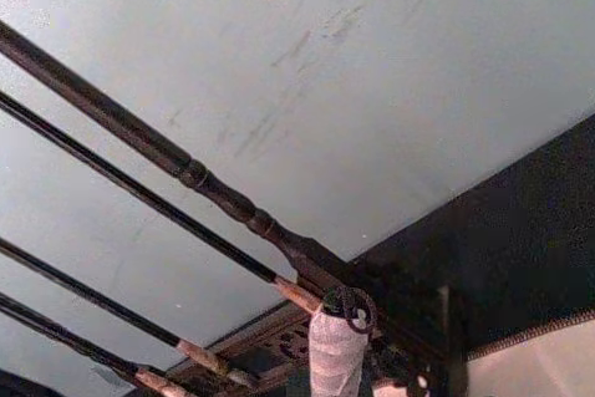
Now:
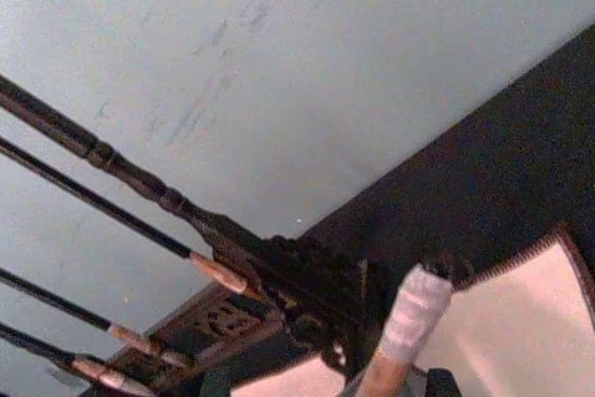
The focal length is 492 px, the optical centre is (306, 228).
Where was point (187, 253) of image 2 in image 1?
[272, 277]
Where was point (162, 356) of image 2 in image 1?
[229, 375]
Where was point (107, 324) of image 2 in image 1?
[176, 340]
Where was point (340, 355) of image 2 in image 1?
[425, 390]
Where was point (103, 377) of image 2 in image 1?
[165, 390]
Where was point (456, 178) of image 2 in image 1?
[547, 203]
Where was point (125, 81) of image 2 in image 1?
[199, 91]
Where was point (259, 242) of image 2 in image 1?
[344, 266]
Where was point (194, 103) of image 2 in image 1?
[267, 115]
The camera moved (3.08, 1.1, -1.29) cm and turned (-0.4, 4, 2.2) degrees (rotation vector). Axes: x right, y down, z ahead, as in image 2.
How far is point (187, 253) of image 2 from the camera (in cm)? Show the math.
Same point in image 1: (272, 277)
Lens distortion: small
Without the rotation = (272, 277) rotated by (0.4, -4, -2.2) degrees = (239, 276)
Parallax in x = 239 − 187 = 52 px
Pixels from centre = 239 − 306 = -67 px
Depth = (focal length × move right − pixels from centre × move ahead) / parallax = (492 × 3.08 − (-67) × (-1.29)) / 52 = (1515.36 − 86.43) / 52 = 1428.93 / 52 = 27.5 cm
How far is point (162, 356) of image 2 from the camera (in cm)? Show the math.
Same point in image 1: (229, 375)
Lens distortion: small
Without the rotation = (229, 375) rotated by (0.4, -4, -2.2) degrees = (199, 377)
Parallax in x = 199 − 162 = 37 px
Pixels from centre = 199 − 306 = -107 px
Depth = (focal length × move right − pixels from centre × move ahead) / parallax = (492 × 3.08 − (-107) × (-1.29)) / 37 = (1515.36 − 138.03) / 37 = 1377.33 / 37 = 37.2 cm
